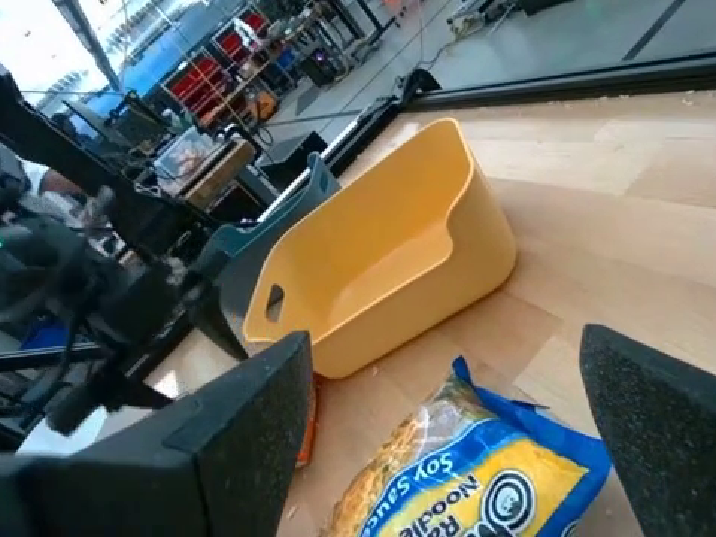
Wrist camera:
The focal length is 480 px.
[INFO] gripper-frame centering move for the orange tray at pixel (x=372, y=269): left 36 mm, then down 107 mm
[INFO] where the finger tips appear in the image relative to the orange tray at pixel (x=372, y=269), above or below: below
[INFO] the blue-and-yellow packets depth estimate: 194 mm
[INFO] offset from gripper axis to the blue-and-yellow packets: right 28 mm, then down 91 mm
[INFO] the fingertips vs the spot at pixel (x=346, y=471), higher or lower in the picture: higher
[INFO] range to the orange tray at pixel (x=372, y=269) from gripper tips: 356 mm
